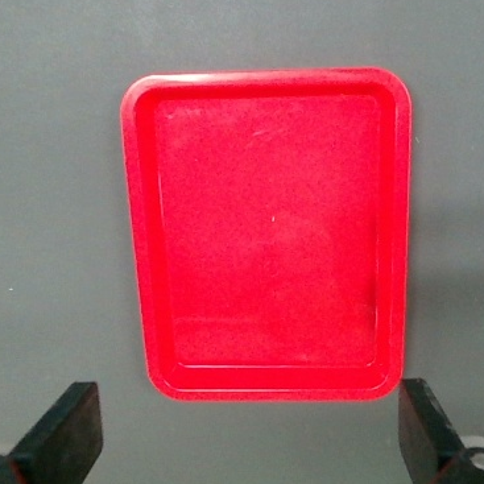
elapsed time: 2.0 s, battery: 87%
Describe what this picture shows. An empty red tray with rounded corners lies on a plain grey surface, with two dark gripper fingers at the bottom edge of the view.
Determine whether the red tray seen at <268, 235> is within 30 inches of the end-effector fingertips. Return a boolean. true
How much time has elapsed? 2.0 s
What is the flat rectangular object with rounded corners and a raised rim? A red tray
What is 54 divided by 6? 9
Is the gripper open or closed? Open
